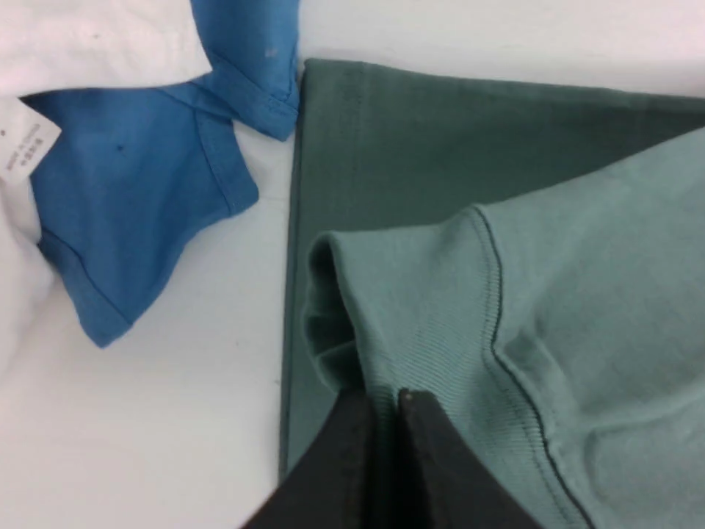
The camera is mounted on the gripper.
Relative to the camera, the surface at [634, 123] sits at a depth of 274 millimeters.
The surface at [358, 63] has a depth from the camera of 273 millimeters.
By my estimate, the surface at [186, 503] is 267 millimeters from the camera.
Taking depth into account, the surface at [186, 503] and the surface at [634, 123] are 240 millimeters apart.
The real-world distance between the surface at [281, 284] and the surface at [156, 312] is approximately 51 millimeters.
The surface at [510, 37] lies at a distance from the surface at [358, 63] of about 65 millimeters.
